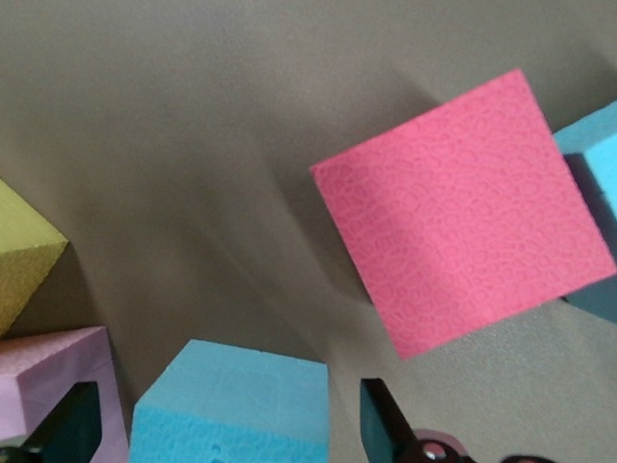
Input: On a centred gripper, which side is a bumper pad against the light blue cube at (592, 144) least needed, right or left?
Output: left
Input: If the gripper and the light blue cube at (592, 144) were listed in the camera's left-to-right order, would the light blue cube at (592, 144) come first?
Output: no
